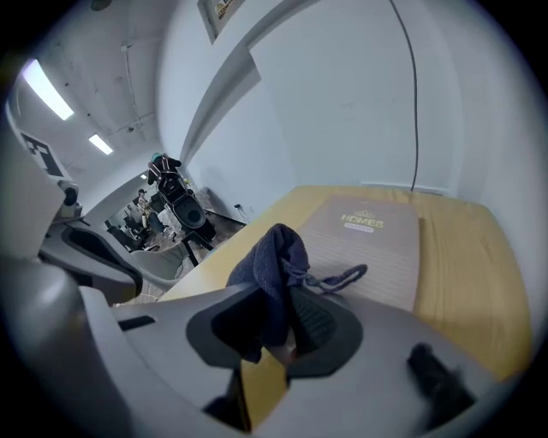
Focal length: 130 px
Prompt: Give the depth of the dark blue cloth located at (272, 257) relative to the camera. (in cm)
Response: 10.3 centimeters or so.

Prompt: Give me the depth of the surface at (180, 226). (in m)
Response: Somewhere near 1.853 meters.

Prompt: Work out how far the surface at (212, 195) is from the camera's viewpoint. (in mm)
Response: I'd estimate 2319 millimeters.

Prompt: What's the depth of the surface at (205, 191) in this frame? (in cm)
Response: It's about 225.7 centimeters away.

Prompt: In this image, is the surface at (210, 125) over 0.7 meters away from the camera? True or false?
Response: true

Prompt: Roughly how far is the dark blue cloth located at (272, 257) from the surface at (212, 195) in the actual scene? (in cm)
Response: 256.2 centimeters or so.

